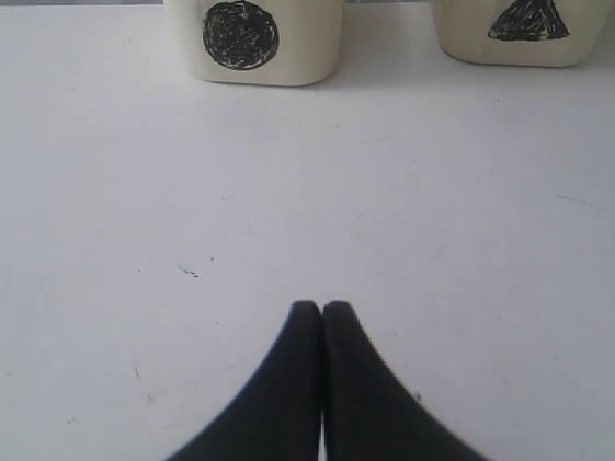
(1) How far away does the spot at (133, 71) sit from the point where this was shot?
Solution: about 52.5 cm
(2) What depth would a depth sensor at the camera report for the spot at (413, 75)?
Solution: about 52.1 cm
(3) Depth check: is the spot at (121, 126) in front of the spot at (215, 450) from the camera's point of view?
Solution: nope
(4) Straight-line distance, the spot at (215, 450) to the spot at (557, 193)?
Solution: about 37.8 cm
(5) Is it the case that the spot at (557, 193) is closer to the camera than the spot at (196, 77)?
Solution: yep
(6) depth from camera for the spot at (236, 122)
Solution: about 45.8 cm
